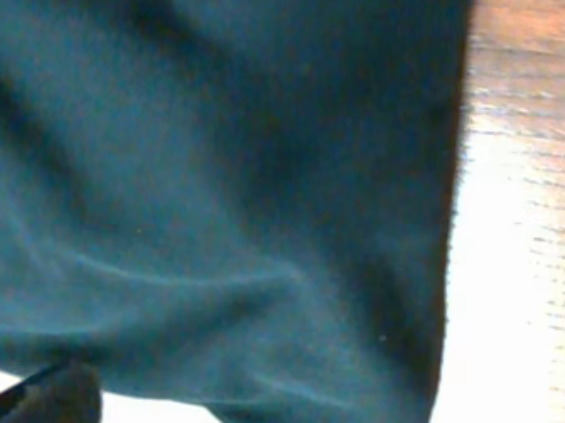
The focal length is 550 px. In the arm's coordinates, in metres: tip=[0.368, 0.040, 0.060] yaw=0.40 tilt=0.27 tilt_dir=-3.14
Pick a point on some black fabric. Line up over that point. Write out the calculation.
Black fabric: at (140, 80)
Where the gripper would land: (409, 259)
Gap right in the picture ≈ -0.061 m
Gap up in the picture ≈ 0.049 m
Picture right, in the arm's axes = (cos(yaw), sin(yaw)) = (cos(0.40), sin(0.40)) = (0.921, 0.389)
Picture up, in the arm's axes = (-sin(yaw), cos(yaw)) = (-0.389, 0.921)
Move = gap right × picture right + gap up × picture up = -0.061 × (0.921, 0.389) + 0.049 × (-0.389, 0.921) = (-0.075, 0.021) m
Target = tip + move = (0.368, 0.040) + (-0.075, 0.021) = (0.293, 0.061) m
Distance to move = √((-0.075)² + 0.021²) = 0.078 m
Lined up before moving (within 0.02 m)? 0.078 ≥ 0.02, so no
